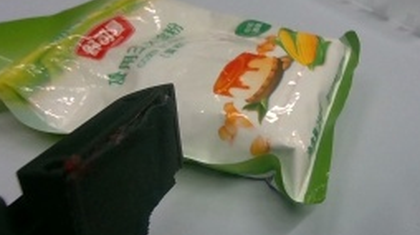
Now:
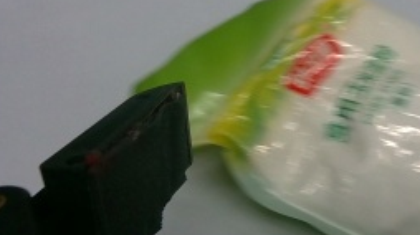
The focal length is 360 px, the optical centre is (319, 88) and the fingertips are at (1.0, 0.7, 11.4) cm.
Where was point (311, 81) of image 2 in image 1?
[100, 49]
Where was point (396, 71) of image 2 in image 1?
[178, 37]
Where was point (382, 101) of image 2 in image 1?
[157, 53]
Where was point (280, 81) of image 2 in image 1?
[69, 50]
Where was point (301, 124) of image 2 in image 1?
[85, 76]
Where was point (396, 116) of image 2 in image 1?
[165, 60]
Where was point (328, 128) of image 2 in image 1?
[109, 77]
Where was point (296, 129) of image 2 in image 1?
[80, 80]
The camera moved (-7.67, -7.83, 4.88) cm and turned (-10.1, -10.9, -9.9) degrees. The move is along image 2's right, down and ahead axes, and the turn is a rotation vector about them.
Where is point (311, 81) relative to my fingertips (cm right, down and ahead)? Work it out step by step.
In image 1: (100, 49)
Lens distortion: small
Without the rotation = (100, 49) rotated by (10.1, 10.9, 9.9) degrees = (192, -41)
Parallax in y = -41 - 81 = -122 px
Pixels from centre = -41 - 88 = -129 px
Depth = (focal length · move down - pixels from centre · move ahead) / parallax = (360 · (-7.83) - (-129) · 4.88) / (-122) = (-2818.8 - (-629.52)) / (-122) = -2189.28 / (-122) = 17.9 cm
Right of the camera = (x - centre x) · depth / focal length = (311 - 319) · 17.9 / 360 = -0.4 cm
Down from the camera = (y - centre y) · depth / focal length = (81 - 88) · 17.9 / 360 = -0.3 cm
From the fingertips = (right, down, depth) - fingertips = (-0.4, -0.3, 17.9) - (1.0, 0.7, 11.4) = (-1.4, -1.0, 6.5) cm
If I closed now, would that point be between the fingertips? no
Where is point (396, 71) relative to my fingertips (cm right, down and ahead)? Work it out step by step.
In image 1: (178, 37)
Lens distortion: small
Without the rotation = (178, 37) rotated by (10.1, 10.9, 9.9) degrees = (264, -43)
Parallax in x = 264 - 396 = -132 px
Pixels from centre = 264 - 319 = -55 px
Depth = (focal length · move right - pixels from centre · move ahead) / parallax = (360 · (-7.67) - (-55) · 4.88) / (-132) = (-2761.2 - (-268.4)) / (-132) = -2492.8 / (-132) = 18.9 cm
Right of the camera = (x - centre x) · depth / focal length = (396 - 319) · 18.9 / 360 = 4.0 cm
Down from the camera = (y - centre y) · depth / focal length = (71 - 88) · 18.9 / 360 = -0.9 cm
From the fingertips = (right, down, depth) - fingertips = (4.0, -0.9, 18.9) - (1.0, 0.7, 11.4) = (3.0, -1.6, 7.5) cm
If I closed now, would that point be between the fingertips? no
